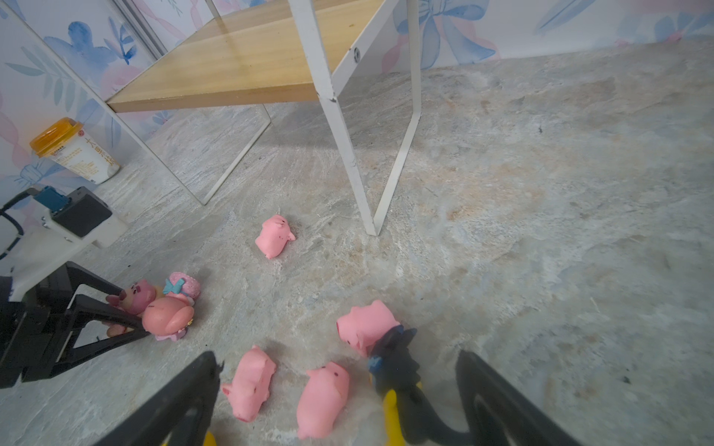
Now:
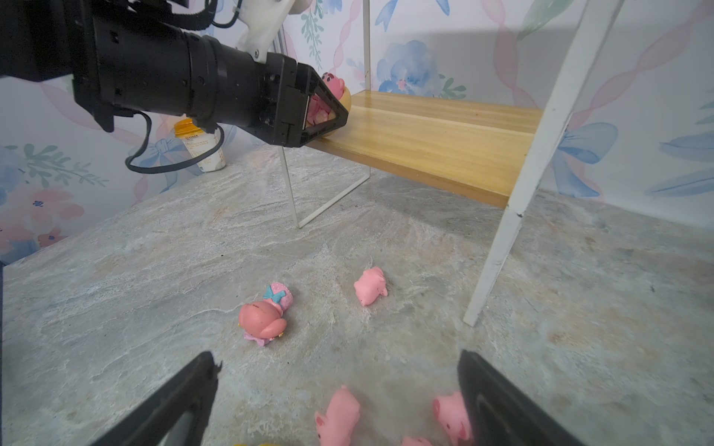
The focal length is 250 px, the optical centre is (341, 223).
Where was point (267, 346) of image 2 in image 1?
[184, 337]
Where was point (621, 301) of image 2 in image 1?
[512, 154]
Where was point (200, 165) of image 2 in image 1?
[89, 178]
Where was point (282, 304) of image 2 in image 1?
[187, 292]
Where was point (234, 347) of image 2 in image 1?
[152, 352]
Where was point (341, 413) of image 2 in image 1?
[246, 373]
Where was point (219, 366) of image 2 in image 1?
[139, 376]
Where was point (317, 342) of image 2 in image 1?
[232, 314]
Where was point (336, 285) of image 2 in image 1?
[246, 248]
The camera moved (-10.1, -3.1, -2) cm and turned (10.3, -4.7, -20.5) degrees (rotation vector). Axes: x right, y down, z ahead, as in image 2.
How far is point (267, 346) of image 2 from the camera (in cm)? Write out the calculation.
Match in image 1: (184, 337)
Lens distortion: small, but non-square pixels can throw off triangulation
Depth by eye: about 28.2 cm
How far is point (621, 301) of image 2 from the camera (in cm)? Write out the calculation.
Match in image 1: (512, 154)
Lens distortion: small
Without the rotation = (512, 154) rotated by (-10.3, 4.7, 20.5) degrees = (548, 267)
Shift in x = 548 - 621 = -73 px
Pixels from centre = 548 - 341 = 207 px
Depth = (focal length * move right - pixels from centre * move ahead) / shift = (250 * (-10.1) - 207 * (-2)) / (-73) = (-2525 - (-414)) / (-73) = -2111 / (-73) = 28.9 cm
